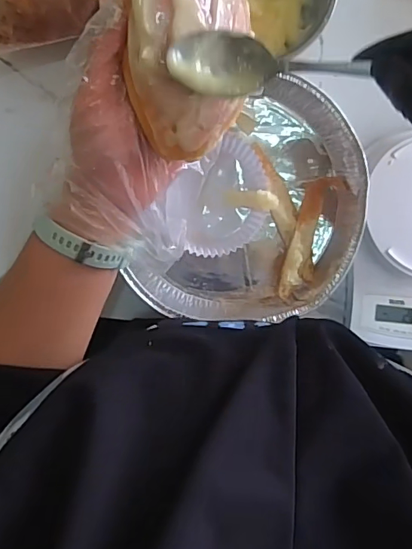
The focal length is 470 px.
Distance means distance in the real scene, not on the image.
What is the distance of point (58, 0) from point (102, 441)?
32.7 centimetres

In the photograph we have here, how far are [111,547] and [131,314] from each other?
27.8 centimetres

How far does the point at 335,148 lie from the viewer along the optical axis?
407mm

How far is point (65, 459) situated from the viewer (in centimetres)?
18.3

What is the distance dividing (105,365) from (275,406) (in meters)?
0.08

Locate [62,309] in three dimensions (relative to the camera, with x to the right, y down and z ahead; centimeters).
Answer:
(-9.1, 1.9, 31.6)

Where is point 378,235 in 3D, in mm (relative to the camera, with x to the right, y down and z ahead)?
(147, -34, 398)

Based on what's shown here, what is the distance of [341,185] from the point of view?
16.30 inches

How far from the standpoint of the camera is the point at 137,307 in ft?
1.39

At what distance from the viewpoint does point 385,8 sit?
1.370 feet

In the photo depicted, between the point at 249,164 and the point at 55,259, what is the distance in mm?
189

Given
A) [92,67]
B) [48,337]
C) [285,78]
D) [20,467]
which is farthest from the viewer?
[285,78]

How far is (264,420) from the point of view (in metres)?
0.19

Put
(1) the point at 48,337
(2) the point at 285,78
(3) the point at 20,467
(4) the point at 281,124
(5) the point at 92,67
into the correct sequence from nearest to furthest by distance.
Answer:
(3) the point at 20,467 → (5) the point at 92,67 → (1) the point at 48,337 → (2) the point at 285,78 → (4) the point at 281,124

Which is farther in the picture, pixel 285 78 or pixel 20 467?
pixel 285 78

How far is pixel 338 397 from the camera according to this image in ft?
0.66

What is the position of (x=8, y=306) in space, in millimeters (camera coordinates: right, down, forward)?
(-124, 17, 313)

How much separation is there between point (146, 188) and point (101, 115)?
0.174 feet

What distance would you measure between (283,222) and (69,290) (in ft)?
0.65

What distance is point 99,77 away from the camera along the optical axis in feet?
0.80

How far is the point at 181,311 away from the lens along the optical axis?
410mm

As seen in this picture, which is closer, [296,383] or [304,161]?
[296,383]
